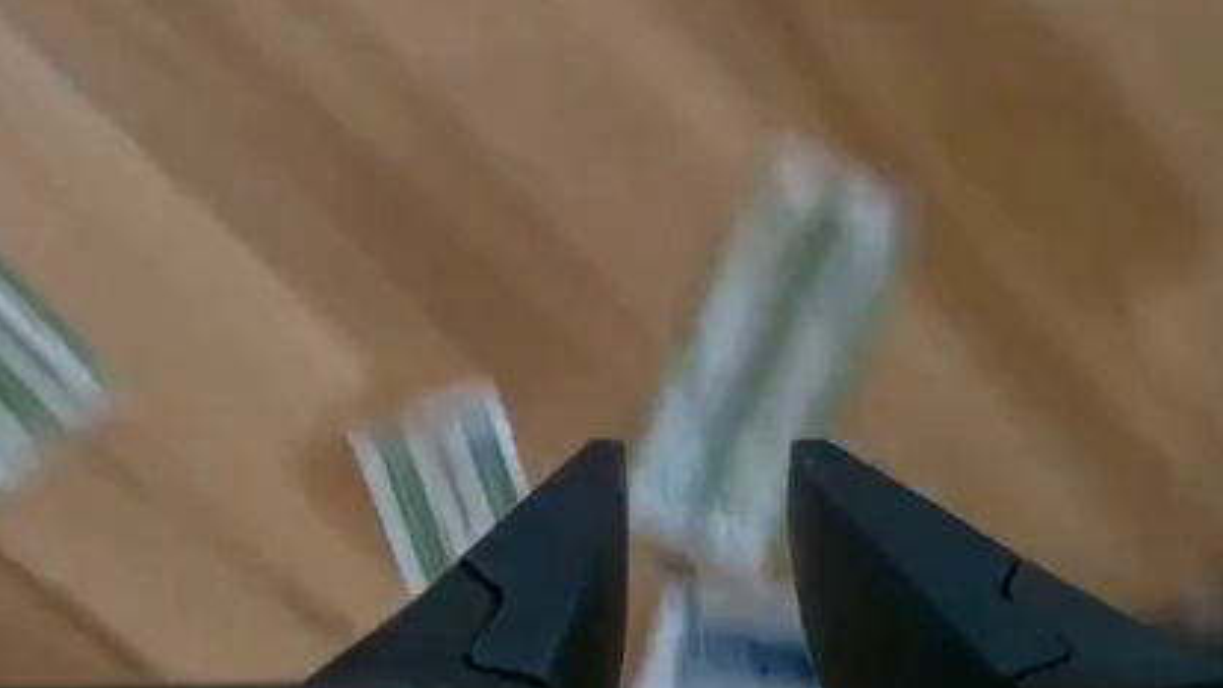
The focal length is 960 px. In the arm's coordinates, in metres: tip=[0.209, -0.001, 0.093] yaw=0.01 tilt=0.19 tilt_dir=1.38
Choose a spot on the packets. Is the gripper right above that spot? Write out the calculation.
Packets: at (766, 355)
Spot straight below the gripper: (658, 312)
Gap right in the image ≈ 0.025 m
Gap up in the image ≈ -0.010 m
Image right, in the arm's axes = (cos(yaw), sin(yaw)) = (cos(0.01), sin(0.01)) = (1.000, 0.010)
Image up, in the arm's axes = (-sin(yaw), cos(yaw)) = (-0.010, 1.000)
Move = gap right · image right + gap up · image up = 0.025 · (1.000, 0.010) + (-0.010) · (-0.010, 1.000) = (0.025, -0.010) m
Goal = tip + move = (0.209, -0.001) + (0.025, -0.010) = (0.234, -0.011) m
Length of the move = √(0.025² + (-0.010)²) = 0.027 m
Lined up (within 0.02 m)? 0.027 ≥ 0.02, so no
